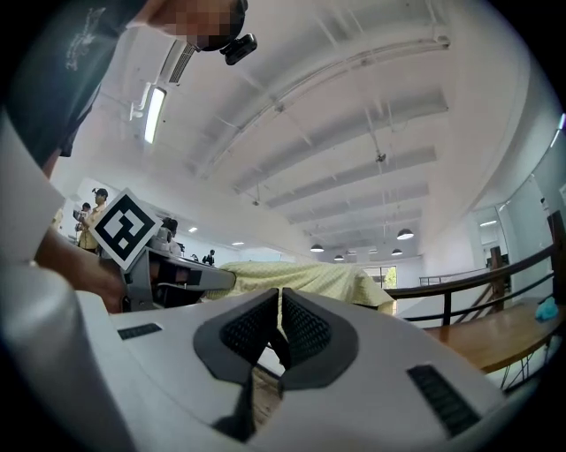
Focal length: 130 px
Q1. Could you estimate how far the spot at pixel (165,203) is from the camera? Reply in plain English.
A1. Depth: 9.3 feet.

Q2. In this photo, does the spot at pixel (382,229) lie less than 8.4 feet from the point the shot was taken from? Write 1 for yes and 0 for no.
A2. 0

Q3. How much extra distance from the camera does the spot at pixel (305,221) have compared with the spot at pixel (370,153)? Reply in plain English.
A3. 9.0 feet more distance.

